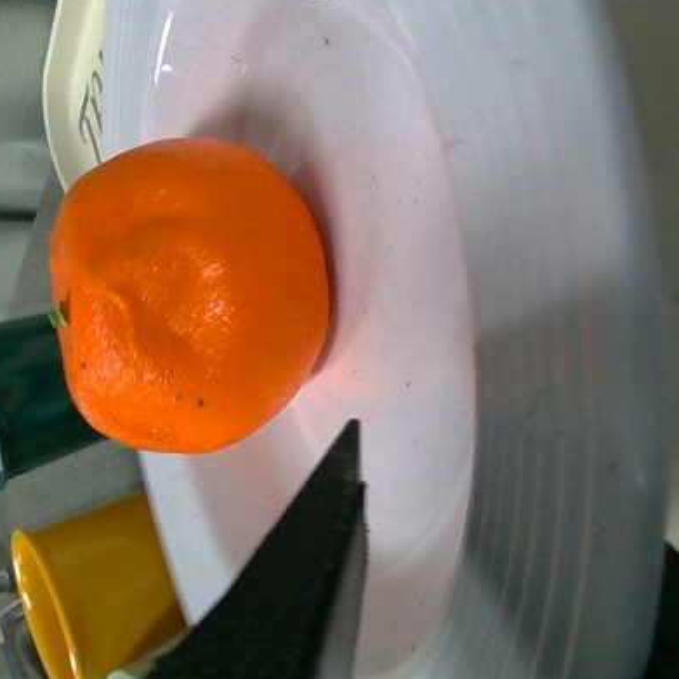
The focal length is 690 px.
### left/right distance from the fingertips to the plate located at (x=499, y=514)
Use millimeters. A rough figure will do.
7 millimetres right

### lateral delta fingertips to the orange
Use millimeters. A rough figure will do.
44 millimetres left

